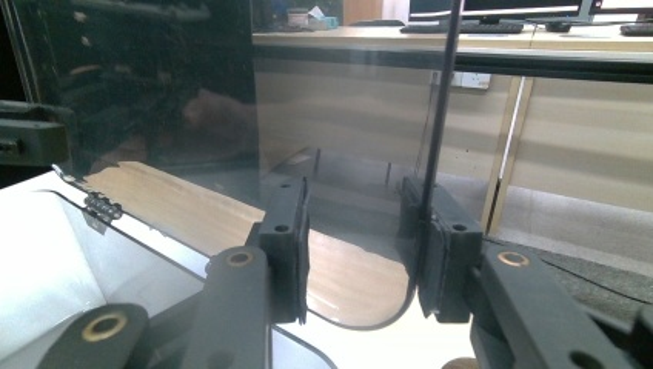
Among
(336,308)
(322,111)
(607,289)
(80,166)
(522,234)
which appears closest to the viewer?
(322,111)

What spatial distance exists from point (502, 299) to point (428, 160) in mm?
37

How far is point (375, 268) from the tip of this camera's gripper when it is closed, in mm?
23

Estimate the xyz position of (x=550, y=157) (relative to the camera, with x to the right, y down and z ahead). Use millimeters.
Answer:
(745, -87, 1103)

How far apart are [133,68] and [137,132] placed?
1.32 inches

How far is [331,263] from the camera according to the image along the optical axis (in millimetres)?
114

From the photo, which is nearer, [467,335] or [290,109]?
[290,109]

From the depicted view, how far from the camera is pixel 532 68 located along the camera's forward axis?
0.705 meters

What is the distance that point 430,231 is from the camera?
8.4 cm

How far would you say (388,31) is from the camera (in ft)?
0.265

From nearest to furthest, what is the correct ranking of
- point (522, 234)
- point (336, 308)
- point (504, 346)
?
point (504, 346) → point (336, 308) → point (522, 234)

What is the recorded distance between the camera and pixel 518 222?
1.420m

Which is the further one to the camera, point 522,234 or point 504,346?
point 522,234

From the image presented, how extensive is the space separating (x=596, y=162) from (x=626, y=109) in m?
0.171

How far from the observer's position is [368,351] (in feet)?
0.744

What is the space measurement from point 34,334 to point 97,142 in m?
0.141

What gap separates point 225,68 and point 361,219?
0.076m

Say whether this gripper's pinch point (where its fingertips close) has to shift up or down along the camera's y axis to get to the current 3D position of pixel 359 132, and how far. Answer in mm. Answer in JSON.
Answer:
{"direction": "up", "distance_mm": 21}

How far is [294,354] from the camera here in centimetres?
8.2

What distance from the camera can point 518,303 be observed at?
0.057 meters

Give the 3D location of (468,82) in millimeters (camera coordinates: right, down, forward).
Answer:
(471, -335, 1097)

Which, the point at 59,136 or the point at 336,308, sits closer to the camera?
the point at 336,308

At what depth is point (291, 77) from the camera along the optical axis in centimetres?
10.0

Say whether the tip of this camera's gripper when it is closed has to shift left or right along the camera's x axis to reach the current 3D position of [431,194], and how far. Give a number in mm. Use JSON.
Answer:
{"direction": "right", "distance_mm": 19}

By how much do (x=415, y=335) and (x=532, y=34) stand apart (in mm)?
1173

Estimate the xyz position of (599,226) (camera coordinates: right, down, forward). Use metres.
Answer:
(1.128, 0.177, 1.366)

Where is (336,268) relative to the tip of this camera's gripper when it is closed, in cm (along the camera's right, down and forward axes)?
(-0.5, 2.2, 0.1)
